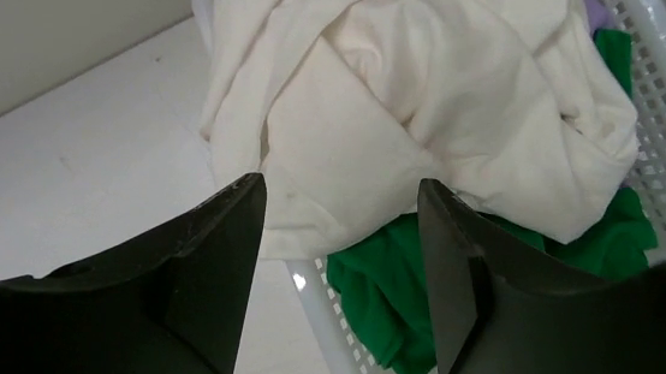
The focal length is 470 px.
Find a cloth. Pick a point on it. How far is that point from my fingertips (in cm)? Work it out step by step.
Where the fingertips would meet: pixel (341, 189), depth: about 14.9 cm
Cloth: pixel (386, 60), depth: about 23.0 cm
Forward = object depth - fingertip depth = 23.0 - 14.9 = 8.1 cm
Right of the fingertips: about 1.9 cm
Down from the fingertips: about -5.4 cm
Straight-line distance = sqrt(forward^2 + right^2 + down^2) = sqrt(8.1^2 + 1.9^2 + (-5.4)^2) = 9.9 cm
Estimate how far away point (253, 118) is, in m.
0.252
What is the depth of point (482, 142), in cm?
25.4
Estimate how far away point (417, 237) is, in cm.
26.3
